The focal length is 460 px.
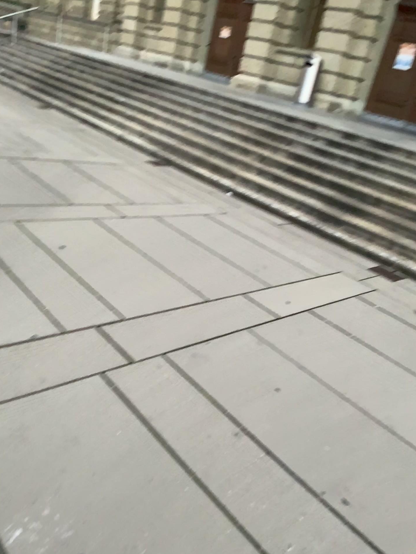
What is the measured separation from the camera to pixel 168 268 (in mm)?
3884

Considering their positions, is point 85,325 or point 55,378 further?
point 85,325

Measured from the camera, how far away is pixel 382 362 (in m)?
3.21

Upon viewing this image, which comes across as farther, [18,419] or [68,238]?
[68,238]

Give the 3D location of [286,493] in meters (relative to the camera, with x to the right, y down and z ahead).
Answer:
(0.33, 0.91, 1.96)

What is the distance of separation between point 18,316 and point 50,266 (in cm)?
77

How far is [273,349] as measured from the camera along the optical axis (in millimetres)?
3035

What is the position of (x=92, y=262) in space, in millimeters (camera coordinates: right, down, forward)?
(-910, -116, 3643)

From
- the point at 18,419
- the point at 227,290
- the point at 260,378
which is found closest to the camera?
the point at 18,419

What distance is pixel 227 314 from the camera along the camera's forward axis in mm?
3348

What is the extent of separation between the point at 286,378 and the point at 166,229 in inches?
95.6

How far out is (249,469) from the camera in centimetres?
204

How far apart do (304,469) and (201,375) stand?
0.75 metres

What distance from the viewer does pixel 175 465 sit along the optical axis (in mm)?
1957

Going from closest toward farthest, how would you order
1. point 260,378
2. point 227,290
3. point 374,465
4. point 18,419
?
point 18,419 → point 374,465 → point 260,378 → point 227,290

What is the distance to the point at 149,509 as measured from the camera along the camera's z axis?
68.4 inches

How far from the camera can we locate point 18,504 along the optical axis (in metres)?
1.64

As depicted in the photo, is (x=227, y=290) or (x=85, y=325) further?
(x=227, y=290)

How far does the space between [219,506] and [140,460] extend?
0.37 metres

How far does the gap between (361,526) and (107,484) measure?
1.03 metres

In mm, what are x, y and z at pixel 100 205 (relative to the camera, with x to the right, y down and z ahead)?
(-1140, -763, 4928)

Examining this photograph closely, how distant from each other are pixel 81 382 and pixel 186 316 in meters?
1.03

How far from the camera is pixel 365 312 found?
3961 mm
